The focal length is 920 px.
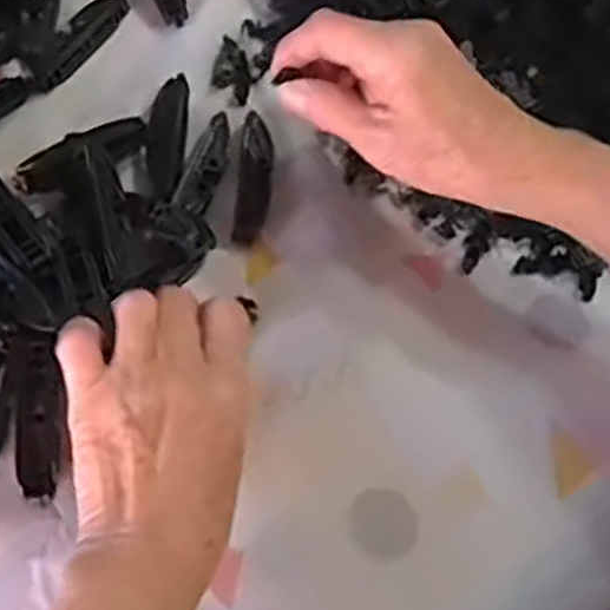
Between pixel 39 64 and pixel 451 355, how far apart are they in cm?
29.4

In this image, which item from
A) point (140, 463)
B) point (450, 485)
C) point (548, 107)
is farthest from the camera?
point (548, 107)

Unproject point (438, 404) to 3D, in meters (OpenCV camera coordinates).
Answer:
(0.064, 0.046, 0.457)

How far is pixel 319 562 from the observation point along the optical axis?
44.6 centimetres

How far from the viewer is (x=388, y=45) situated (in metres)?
0.41

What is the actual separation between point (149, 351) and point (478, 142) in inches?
6.76

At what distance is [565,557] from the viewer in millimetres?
446

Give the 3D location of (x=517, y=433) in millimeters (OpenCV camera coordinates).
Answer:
(100, 60, 457)

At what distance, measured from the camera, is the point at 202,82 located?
541mm

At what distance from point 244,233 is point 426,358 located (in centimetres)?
12.0

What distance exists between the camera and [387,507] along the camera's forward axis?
450mm

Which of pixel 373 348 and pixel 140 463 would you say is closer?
pixel 140 463

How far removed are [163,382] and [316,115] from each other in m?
0.14

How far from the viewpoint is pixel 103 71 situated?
54.2 centimetres

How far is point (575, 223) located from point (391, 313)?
109 mm

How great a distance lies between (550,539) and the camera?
44.8 cm

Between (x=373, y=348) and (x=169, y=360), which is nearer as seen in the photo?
(x=169, y=360)

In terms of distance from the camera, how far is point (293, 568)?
44.6cm

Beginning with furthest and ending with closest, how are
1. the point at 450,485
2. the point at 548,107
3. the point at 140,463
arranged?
the point at 548,107 → the point at 450,485 → the point at 140,463

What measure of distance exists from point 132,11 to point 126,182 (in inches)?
4.82

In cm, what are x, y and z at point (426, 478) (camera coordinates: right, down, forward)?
(5.7, 8.0, 45.2)

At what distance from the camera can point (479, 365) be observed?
0.46 m

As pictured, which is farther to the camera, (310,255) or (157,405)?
(310,255)
